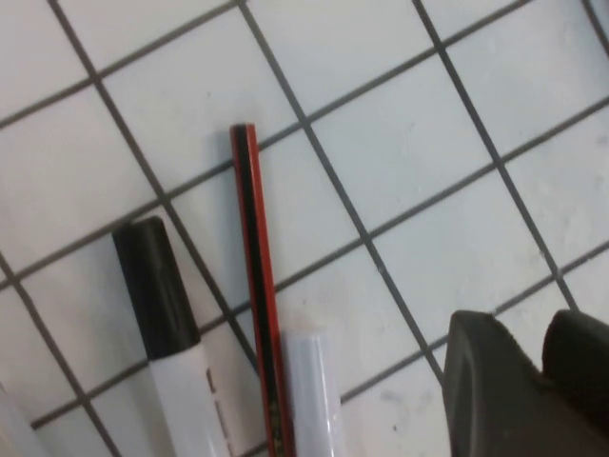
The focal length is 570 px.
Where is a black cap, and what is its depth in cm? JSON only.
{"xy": [157, 292], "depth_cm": 15.7}
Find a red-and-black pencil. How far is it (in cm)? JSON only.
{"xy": [242, 133], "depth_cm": 16.6}
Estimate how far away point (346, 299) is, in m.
0.176
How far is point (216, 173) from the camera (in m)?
0.172
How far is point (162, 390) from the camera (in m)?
0.159
